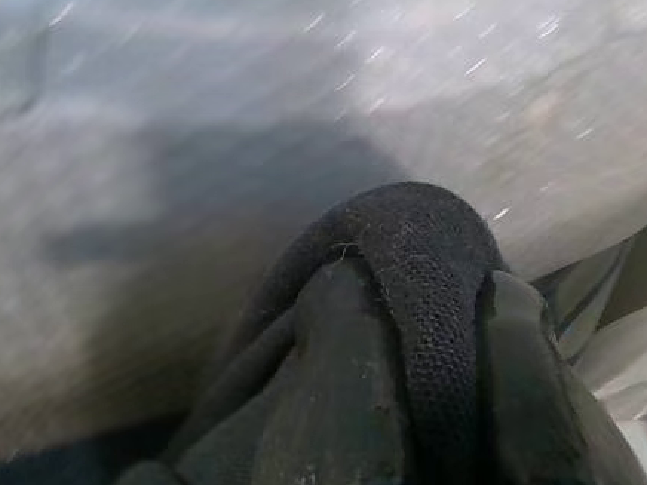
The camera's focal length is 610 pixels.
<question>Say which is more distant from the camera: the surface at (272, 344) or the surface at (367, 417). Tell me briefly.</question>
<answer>The surface at (272, 344) is the farther one.</answer>
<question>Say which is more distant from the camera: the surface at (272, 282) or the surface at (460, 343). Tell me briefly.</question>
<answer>The surface at (272, 282) is the farther one.</answer>
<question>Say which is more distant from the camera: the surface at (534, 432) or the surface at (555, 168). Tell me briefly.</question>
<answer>The surface at (555, 168) is the farther one.</answer>
